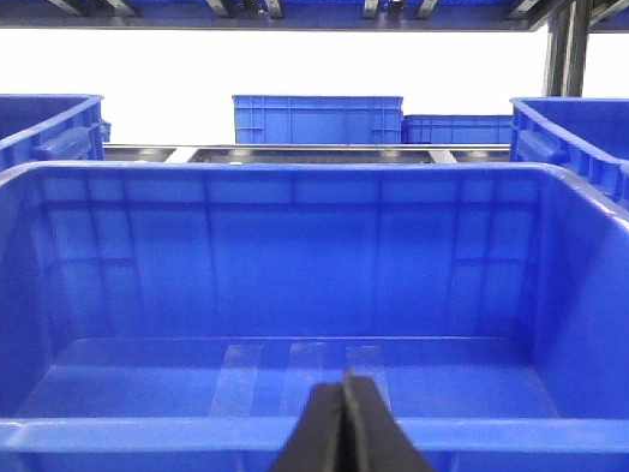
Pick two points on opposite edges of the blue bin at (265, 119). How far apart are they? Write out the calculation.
Real size ≈ 42.7 cm
Edges: (235, 120), (401, 120)
Size in pixels = 401 − 235 = 166 px
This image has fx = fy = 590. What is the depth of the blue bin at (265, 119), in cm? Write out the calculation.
Distance from the camera = focal length × real size ÷ size in pixels = 590 × 42.7 ÷ 166 = 151.8 cm
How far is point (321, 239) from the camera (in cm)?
49.2
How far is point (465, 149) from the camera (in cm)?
117.7
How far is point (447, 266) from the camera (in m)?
0.505
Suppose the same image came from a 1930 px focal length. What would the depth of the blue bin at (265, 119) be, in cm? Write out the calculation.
Distance from the camera = focal length × real size ÷ size in pixels = 1930 × 42.7 ÷ 166 = 496.5 cm
